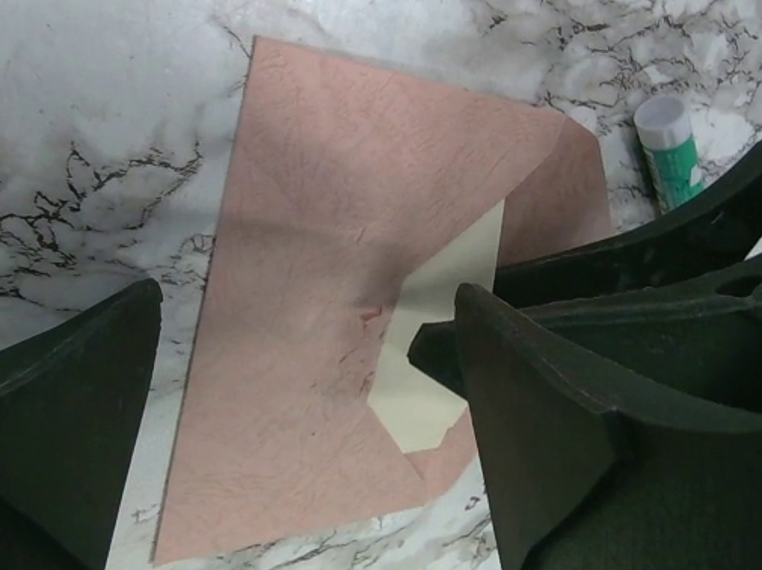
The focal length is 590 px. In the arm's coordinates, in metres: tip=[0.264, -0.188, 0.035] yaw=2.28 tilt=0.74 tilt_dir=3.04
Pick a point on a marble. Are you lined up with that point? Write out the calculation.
Marble: at (53, 9)
Where the gripper would land if lowered vertically: (263, 262)
Error right in the picture ≈ -0.044 m
Error up in the picture ≈ 0.069 m
Picture right, in the arm's axes = (cos(yaw), sin(yaw)) = (cos(2.28), sin(2.28)) = (-0.651, 0.759)
Picture up, in the arm's axes = (-sin(yaw), cos(yaw)) = (-0.759, -0.651)
Move = error right × picture right + error up × picture up = -0.044 × (-0.651, 0.759) + 0.069 × (-0.759, -0.651) = (-0.024, -0.078) m
Target = tip + move = (0.264, -0.188) + (-0.024, -0.078) = (0.240, -0.266) m
Distance to move = √((-0.024)² + (-0.078)²) = 0.082 m
Lined up (within 0.02 m)? 0.082 ≥ 0.02, so no
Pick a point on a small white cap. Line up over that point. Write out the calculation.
Small white cap: at (664, 124)
Where the gripper would land if lowered vertically: (263, 262)
Error right in the picture ≈ 0.171 m
Error up in the picture ≈ 0.020 m
Picture right, in the arm's axes = (cos(yaw), sin(yaw)) = (cos(2.28), sin(2.28)) = (-0.651, 0.759)
Picture up, in the arm's axes = (-sin(yaw), cos(yaw)) = (-0.759, -0.651)
Move = error right × picture right + error up × picture up = 0.171 × (-0.651, 0.759) + 0.020 × (-0.759, -0.651) = (-0.127, 0.117) m
Target = tip + move = (0.264, -0.188) + (-0.127, 0.117) = (0.137, -0.071) m
Distance to move = √((-0.127)² + 0.117²) = 0.173 m
Already lined up (within 0.02 m)? 0.173 ≥ 0.02, so no
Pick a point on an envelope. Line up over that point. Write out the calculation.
Envelope: at (365, 175)
Where the gripper would land if lowered vertically: (263, 262)
Error right in the picture ≈ 0.035 m
Error up in the picture ≈ 0.020 m
Picture right, in the arm's axes = (cos(yaw), sin(yaw)) = (cos(2.28), sin(2.28)) = (-0.651, 0.759)
Picture up, in the arm's axes = (-sin(yaw), cos(yaw)) = (-0.759, -0.651)
Move = error right × picture right + error up × picture up = 0.035 × (-0.651, 0.759) + 0.020 × (-0.759, -0.651) = (-0.038, 0.014) m
Target = tip + move = (0.264, -0.188) + (-0.038, 0.014) = (0.226, -0.174) m
Distance to move = √((-0.038)² + 0.014²) = 0.040 m
Already lined up (within 0.02 m)? 0.040 ≥ 0.02, so no
